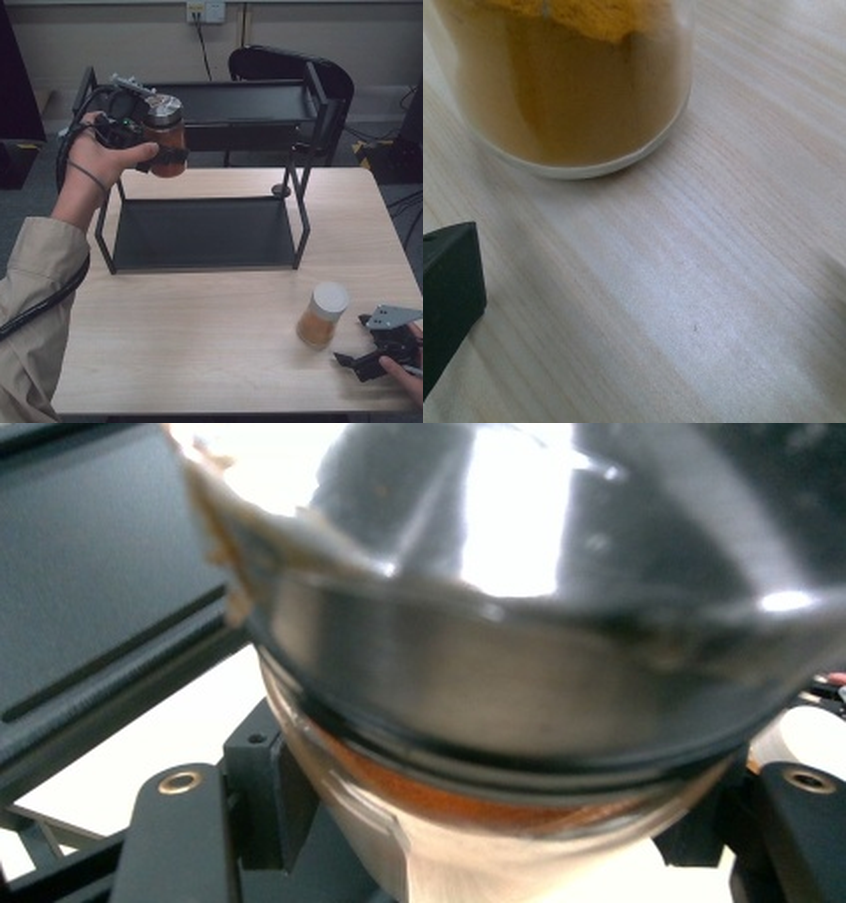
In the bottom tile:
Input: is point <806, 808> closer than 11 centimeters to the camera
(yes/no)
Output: Yes
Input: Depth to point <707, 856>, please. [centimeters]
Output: Around 7.5 centimeters.
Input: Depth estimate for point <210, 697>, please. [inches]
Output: About 18.4 inches from the camera.
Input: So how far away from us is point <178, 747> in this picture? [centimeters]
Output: That's 43.2 centimeters.
